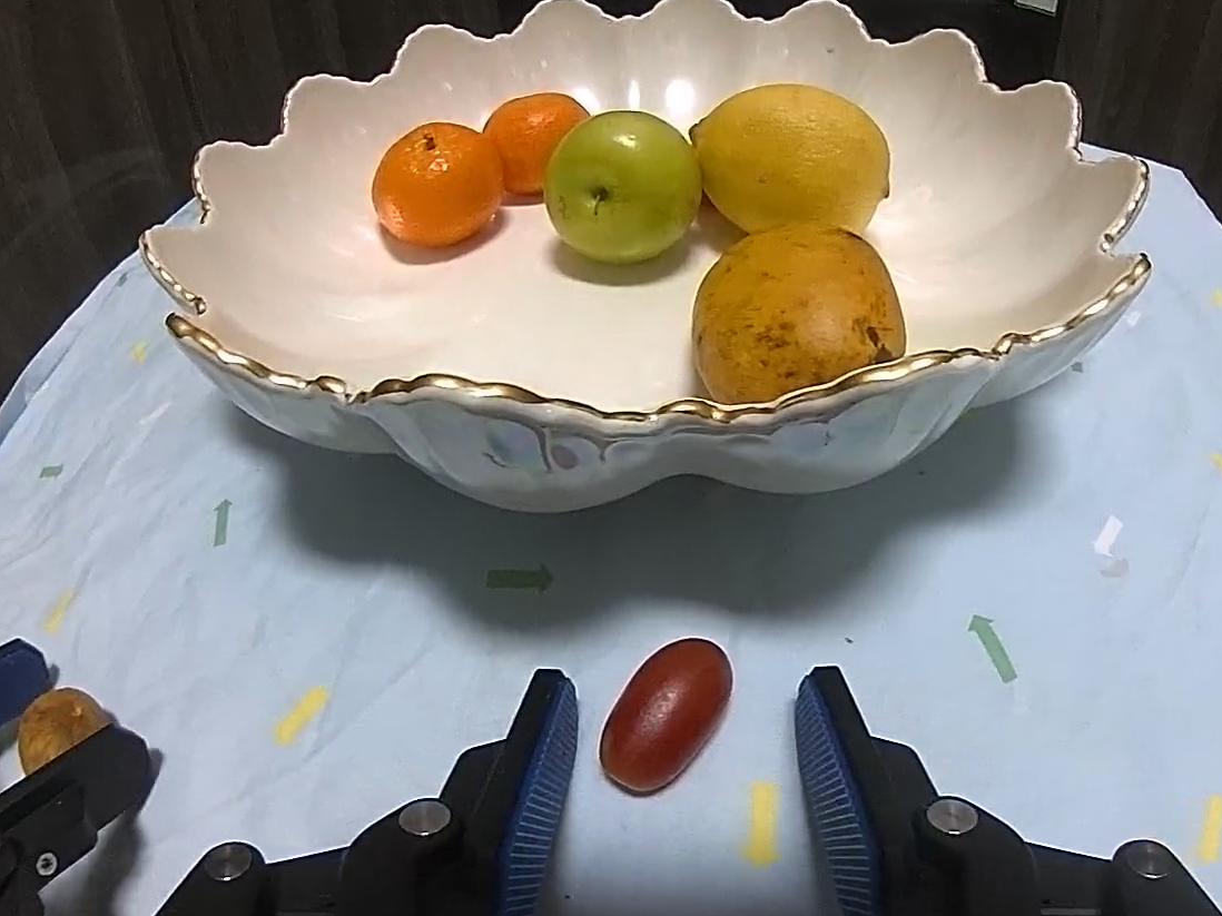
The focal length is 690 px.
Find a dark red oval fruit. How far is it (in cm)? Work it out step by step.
Pixel: (666, 713)
Endpoints: (617, 783), (714, 644)
Span in the image = sqrt((714 - 617)**2 + (783 - 644)**2) = 169 px
True span ~ 3.0 cm
Depth = focal length * true span / span in the image = 690 * 3.0 / 169 = 12.2 cm
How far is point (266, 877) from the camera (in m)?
0.061
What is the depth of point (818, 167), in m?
0.176
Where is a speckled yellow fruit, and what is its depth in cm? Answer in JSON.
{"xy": [796, 306], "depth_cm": 13.0}
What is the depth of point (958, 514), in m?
0.154
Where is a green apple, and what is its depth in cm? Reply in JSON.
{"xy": [622, 180], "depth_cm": 17.8}
